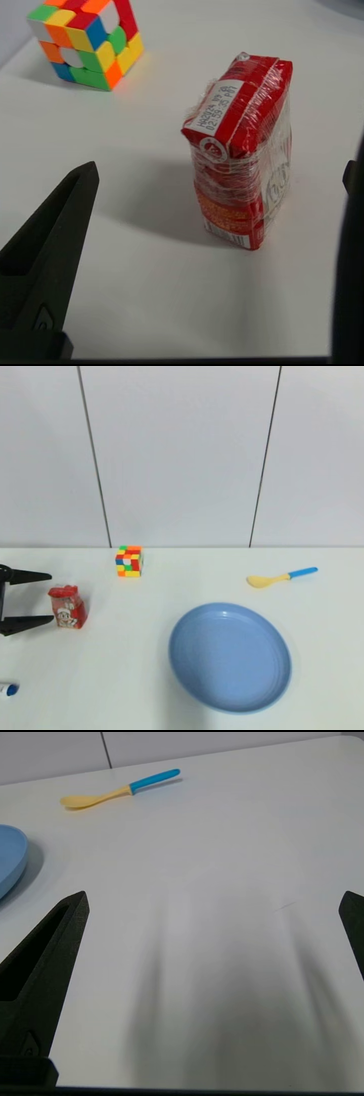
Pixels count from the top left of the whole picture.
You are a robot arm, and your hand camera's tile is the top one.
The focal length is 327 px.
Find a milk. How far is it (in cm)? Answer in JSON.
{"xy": [244, 153], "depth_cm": 11.5}
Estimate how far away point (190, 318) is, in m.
0.166
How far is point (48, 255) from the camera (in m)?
0.079
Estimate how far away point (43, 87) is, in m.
0.284
